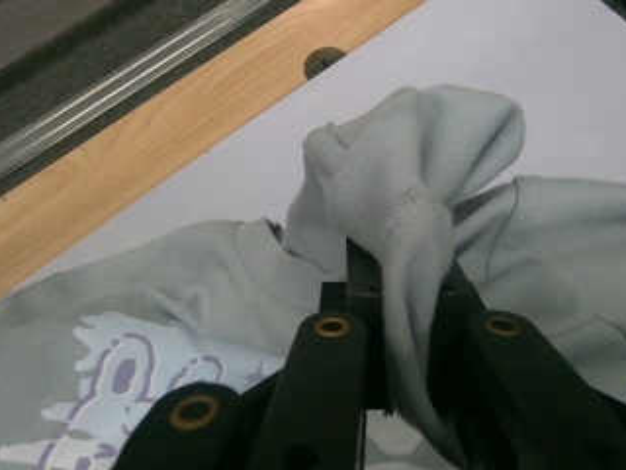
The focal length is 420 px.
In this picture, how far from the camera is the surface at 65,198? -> 40.7 cm
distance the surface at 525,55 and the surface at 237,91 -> 28.2 cm
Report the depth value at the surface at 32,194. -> 41.3 cm
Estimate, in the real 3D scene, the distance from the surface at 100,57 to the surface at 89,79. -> 7.2 cm
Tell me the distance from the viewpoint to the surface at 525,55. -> 39.0 cm
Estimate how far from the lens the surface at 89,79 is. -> 116.9 cm
